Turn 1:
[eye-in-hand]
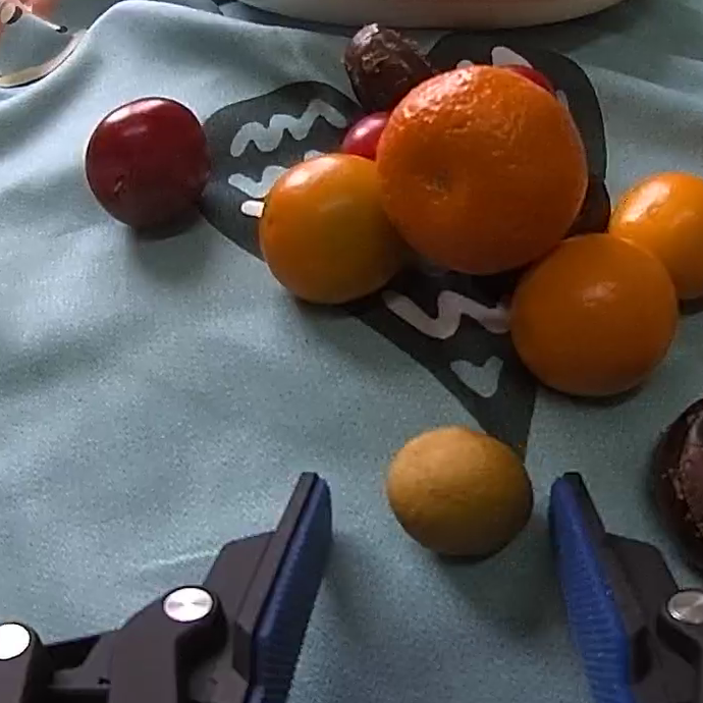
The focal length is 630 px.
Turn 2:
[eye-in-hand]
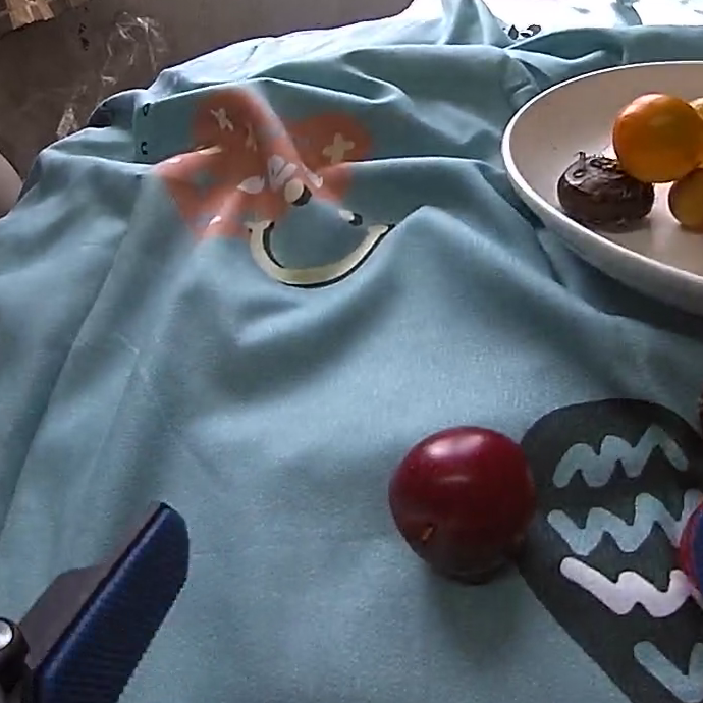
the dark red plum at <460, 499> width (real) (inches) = 1.5
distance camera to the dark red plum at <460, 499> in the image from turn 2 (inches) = 6.0
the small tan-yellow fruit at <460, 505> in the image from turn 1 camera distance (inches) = 4.4
